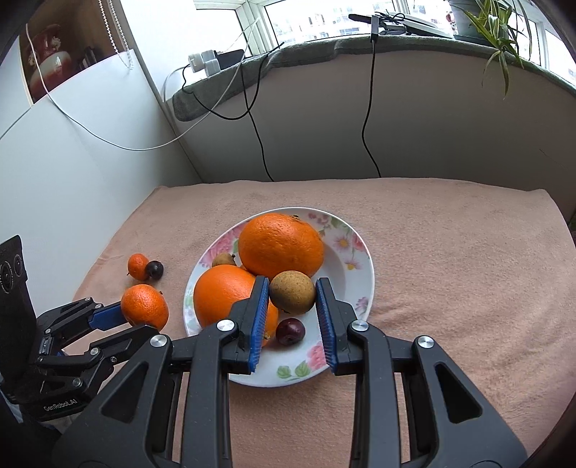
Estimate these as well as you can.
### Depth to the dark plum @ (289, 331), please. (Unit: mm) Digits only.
155

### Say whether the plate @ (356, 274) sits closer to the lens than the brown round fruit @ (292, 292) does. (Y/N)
N

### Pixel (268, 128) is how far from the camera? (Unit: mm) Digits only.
419

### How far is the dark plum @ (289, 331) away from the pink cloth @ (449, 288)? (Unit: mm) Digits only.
144

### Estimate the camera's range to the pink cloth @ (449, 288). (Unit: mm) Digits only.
154

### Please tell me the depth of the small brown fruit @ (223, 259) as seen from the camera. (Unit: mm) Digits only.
207

